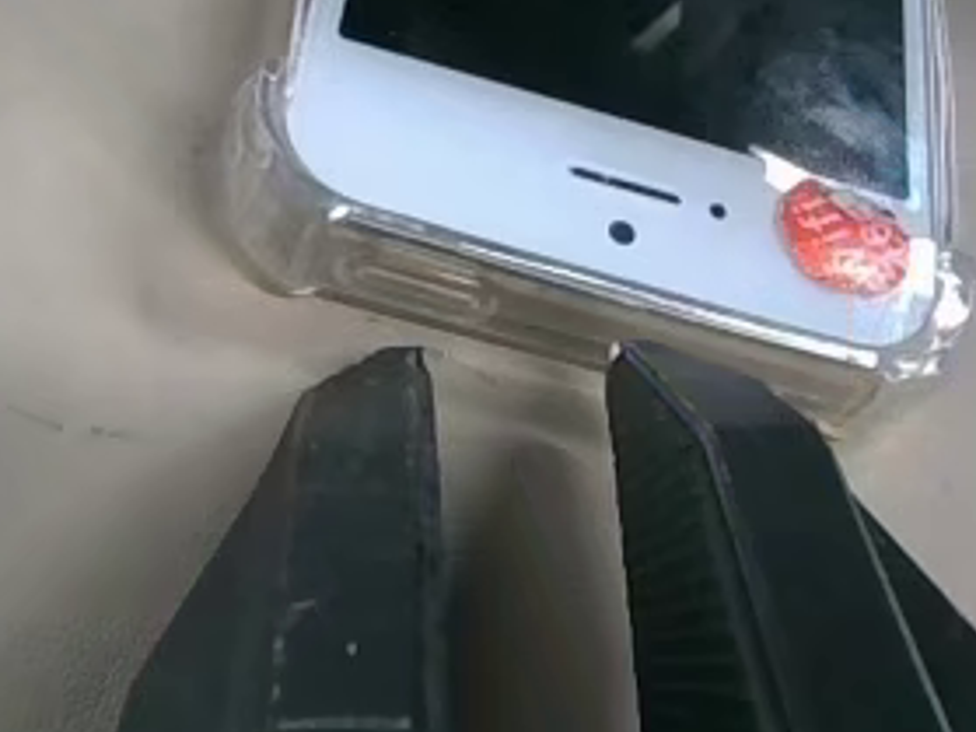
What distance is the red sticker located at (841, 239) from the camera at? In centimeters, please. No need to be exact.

11 centimeters

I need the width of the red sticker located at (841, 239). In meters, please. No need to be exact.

0.01 meters

